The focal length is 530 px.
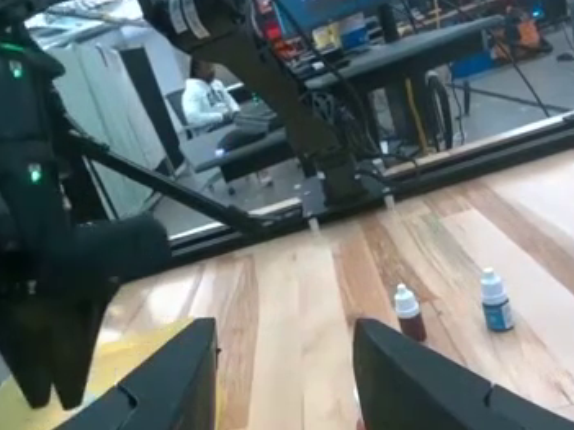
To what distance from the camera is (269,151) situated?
1.228 metres

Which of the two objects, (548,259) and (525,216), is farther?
(525,216)

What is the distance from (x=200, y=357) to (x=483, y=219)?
0.597 metres

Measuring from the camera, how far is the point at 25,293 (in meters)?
0.255

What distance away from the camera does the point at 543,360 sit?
14.92 inches

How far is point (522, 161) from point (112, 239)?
0.654m

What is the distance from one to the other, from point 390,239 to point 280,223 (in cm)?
17.7

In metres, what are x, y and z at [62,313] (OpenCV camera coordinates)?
(-0.120, 0.053, 0.271)

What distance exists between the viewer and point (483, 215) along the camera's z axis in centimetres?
64.5

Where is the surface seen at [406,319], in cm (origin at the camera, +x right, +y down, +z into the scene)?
(9.2, 8.2, 42.2)

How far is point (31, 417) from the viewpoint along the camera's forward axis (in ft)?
1.423

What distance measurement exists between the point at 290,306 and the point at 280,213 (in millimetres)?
274

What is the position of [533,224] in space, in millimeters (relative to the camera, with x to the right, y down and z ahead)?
(258, 11, 585)

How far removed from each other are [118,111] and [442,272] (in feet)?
10.889

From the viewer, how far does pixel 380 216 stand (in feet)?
2.422

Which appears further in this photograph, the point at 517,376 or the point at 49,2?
the point at 517,376

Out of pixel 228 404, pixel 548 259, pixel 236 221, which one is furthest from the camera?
pixel 236 221

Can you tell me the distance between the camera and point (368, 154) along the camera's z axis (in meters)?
0.760

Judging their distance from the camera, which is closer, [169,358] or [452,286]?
[169,358]

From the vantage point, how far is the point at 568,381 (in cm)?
35.5

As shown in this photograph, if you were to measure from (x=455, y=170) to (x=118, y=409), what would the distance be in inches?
29.05

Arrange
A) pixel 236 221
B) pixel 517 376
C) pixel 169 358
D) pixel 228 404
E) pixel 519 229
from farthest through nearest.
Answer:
pixel 236 221 → pixel 519 229 → pixel 228 404 → pixel 517 376 → pixel 169 358

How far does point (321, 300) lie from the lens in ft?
1.814
